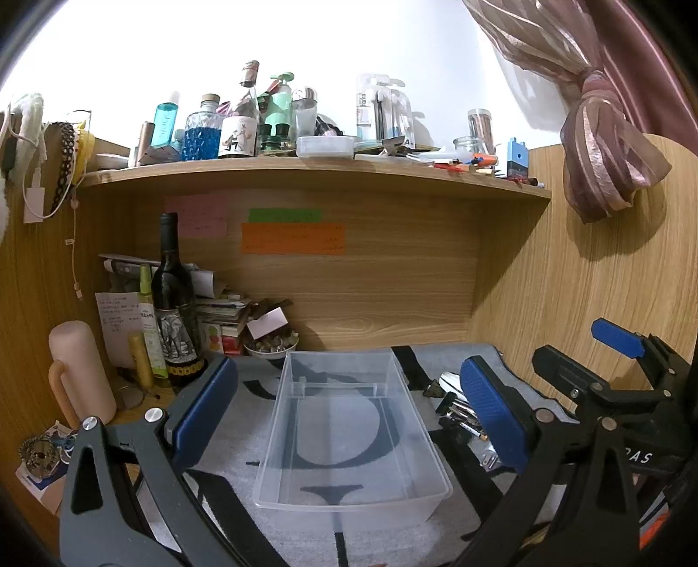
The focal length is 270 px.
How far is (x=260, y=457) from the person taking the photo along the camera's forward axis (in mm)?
262

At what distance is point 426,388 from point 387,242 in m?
0.301

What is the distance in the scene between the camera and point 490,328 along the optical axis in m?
0.539

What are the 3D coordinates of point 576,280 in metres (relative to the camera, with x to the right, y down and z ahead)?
(0.358, -0.003, 0.306)

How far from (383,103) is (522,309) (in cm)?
48.3

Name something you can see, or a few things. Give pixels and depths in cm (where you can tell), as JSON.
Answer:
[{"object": "pink cylinder", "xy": [78, 371]}, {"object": "cluttered shelf", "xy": [305, 168], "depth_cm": 29.1}, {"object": "dark wine bottle", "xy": [172, 305], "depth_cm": 32.2}, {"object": "small bowl", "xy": [271, 346], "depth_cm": 46.2}]

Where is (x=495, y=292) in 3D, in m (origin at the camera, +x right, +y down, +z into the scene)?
(0.323, 0.023, 0.525)

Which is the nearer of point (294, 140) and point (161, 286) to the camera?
point (161, 286)

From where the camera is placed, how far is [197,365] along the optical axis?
0.361 meters

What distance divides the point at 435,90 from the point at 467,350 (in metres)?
0.610

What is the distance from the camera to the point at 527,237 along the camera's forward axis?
42.0cm

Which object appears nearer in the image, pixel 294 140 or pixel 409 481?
pixel 409 481

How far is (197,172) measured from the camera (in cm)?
27.3

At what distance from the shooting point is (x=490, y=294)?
1.791 feet

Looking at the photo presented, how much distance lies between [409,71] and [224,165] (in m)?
0.511

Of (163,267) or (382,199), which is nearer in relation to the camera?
(163,267)

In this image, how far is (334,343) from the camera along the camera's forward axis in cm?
58.3

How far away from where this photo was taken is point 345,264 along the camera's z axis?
0.550 metres
